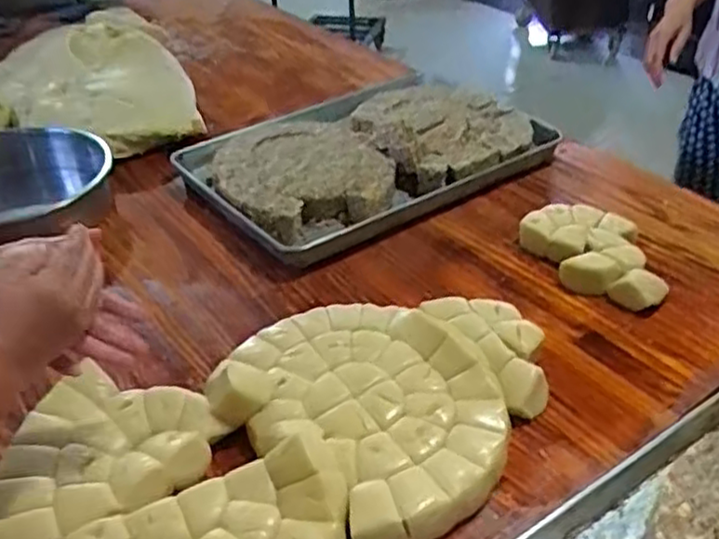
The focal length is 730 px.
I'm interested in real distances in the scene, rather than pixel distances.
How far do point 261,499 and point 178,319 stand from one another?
1.257 feet

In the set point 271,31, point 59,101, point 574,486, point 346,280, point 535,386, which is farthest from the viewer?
point 271,31

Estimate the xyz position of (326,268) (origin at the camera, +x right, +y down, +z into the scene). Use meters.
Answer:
(-0.047, -0.002, 1.055)

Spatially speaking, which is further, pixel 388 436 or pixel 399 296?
pixel 399 296

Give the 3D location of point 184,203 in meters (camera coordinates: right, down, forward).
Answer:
(-0.294, -0.112, 1.235)

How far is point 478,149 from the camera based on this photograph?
1.273 metres

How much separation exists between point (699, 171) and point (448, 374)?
110.4 cm

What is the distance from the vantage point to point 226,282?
3.299 feet

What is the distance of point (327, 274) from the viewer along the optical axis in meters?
1.044

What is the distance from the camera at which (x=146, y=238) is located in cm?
115.8

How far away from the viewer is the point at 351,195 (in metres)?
1.168

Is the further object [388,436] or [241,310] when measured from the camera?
[241,310]

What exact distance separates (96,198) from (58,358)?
613 mm

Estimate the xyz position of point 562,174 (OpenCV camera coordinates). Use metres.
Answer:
(0.372, -0.175, 1.326)

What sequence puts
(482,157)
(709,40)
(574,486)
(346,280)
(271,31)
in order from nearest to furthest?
(574,486) → (346,280) → (482,157) → (709,40) → (271,31)

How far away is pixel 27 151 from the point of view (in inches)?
51.00

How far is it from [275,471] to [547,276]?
50.8 centimetres

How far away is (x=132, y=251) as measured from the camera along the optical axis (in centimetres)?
109.8

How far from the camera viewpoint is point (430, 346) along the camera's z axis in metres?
0.865

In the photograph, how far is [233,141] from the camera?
1281mm

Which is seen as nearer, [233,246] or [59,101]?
[233,246]

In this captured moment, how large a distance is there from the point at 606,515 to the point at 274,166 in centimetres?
74.5

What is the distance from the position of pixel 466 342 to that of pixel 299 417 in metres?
0.215
